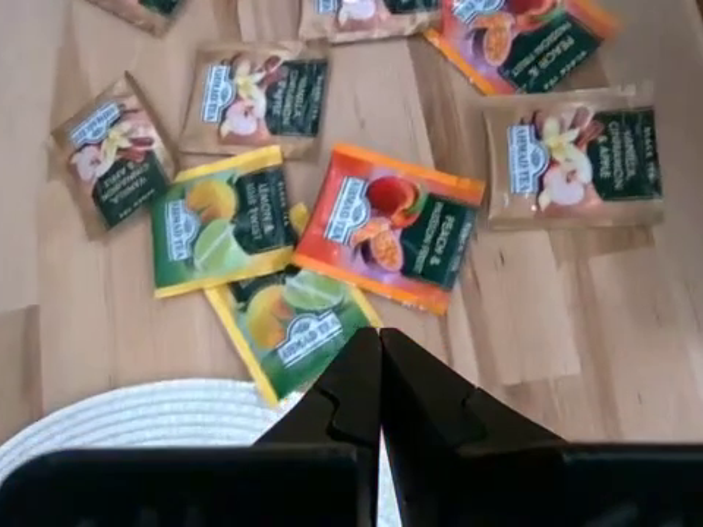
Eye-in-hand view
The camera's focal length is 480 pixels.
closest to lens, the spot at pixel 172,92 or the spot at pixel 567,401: the spot at pixel 567,401
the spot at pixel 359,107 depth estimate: 10 in
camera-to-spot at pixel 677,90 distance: 9 in
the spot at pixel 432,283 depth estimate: 9 in
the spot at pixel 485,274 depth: 9 in
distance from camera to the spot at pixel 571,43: 9 in
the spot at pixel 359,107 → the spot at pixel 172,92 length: 4 in
